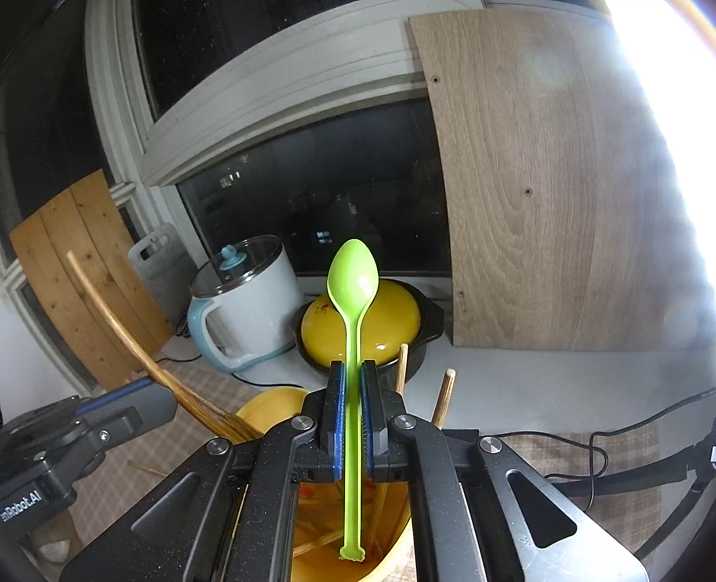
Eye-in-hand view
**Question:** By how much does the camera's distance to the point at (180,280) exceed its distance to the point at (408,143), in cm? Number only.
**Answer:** 26

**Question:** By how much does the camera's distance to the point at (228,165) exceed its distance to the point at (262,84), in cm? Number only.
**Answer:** 18

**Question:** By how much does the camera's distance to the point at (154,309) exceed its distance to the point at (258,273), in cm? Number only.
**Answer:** 17

